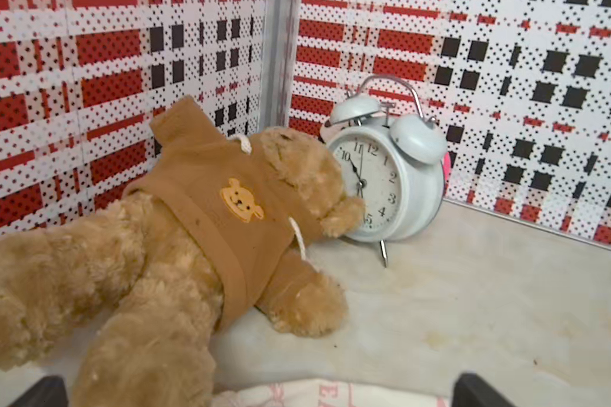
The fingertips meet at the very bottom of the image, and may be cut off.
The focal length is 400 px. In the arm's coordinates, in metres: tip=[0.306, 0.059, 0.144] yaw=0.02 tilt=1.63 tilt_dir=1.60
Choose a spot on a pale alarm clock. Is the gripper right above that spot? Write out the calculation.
Pale alarm clock: at (389, 152)
Spot straight below the gripper: below the image
Error right in the image: about 0.116 m
Error up in the image: about 0.252 m
Image right, in the arm's axes = (cos(yaw), sin(yaw)) = (cos(0.02), sin(0.02)) = (1.000, 0.020)
Image up, in the arm's axes = (-sin(yaw), cos(yaw)) = (-0.020, 1.000)
Move = error right * image right + error up * image up = 0.116 * (1.000, 0.020) + 0.252 * (-0.020, 1.000) = (0.111, 0.254) m
Target = tip + move = (0.306, 0.059) + (0.111, 0.254) = (0.417, 0.313) m
Length of the move = sqrt(0.111^2 + 0.254^2) = 0.277 m
Lined up (within 0.02 m)? 0.277 >= 0.02, so no
